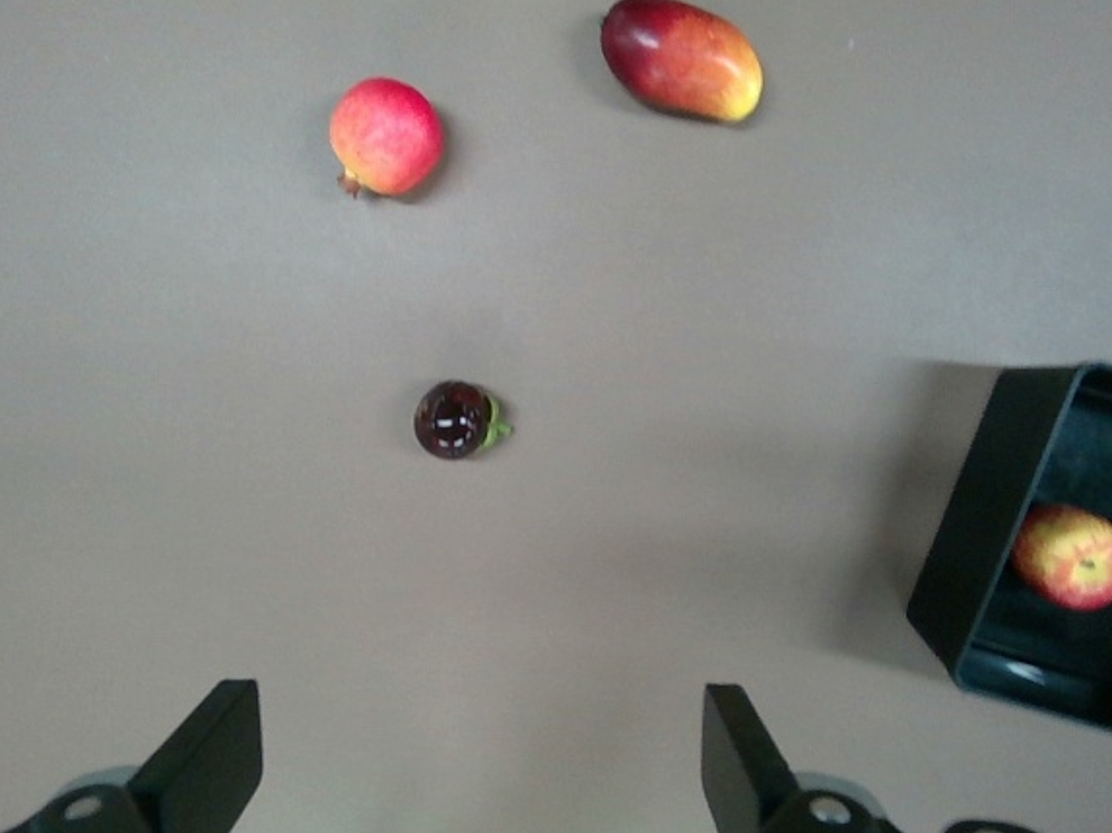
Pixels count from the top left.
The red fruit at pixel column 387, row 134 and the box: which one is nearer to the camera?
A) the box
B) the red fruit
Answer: B)
